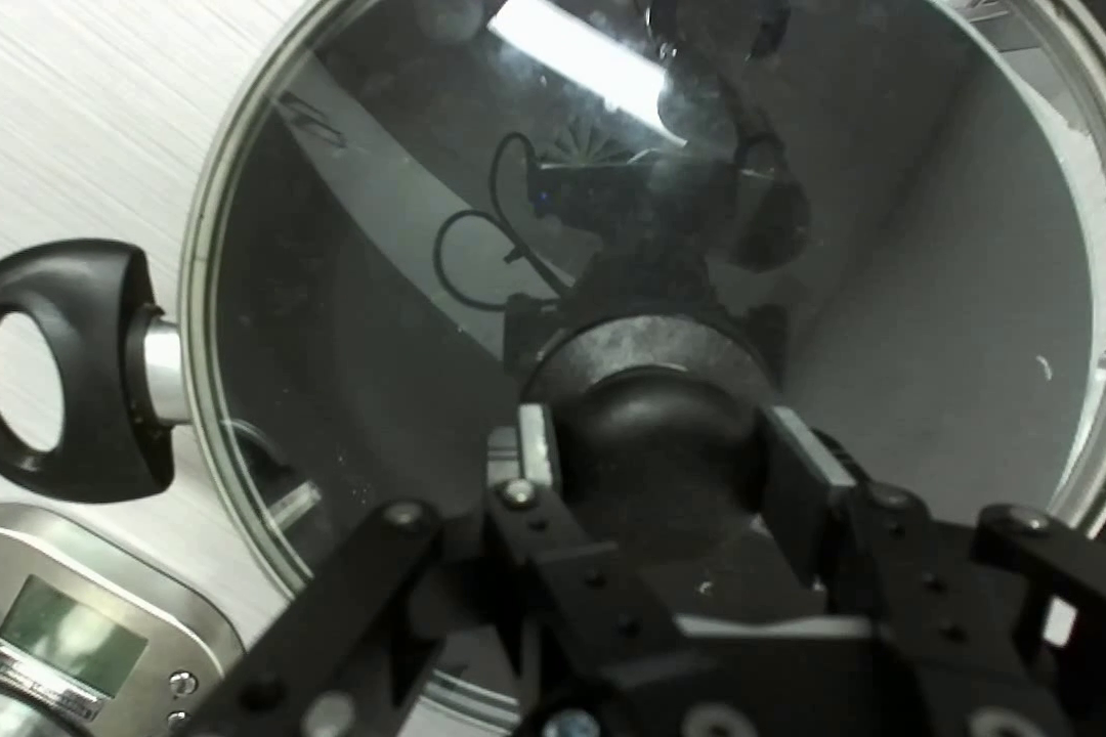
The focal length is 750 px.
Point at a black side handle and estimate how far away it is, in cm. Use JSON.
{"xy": [86, 359], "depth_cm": 21.4}
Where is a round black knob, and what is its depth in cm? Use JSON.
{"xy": [661, 408], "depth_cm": 15.5}
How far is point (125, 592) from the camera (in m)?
0.34
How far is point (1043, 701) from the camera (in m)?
0.08
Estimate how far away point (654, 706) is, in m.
0.07
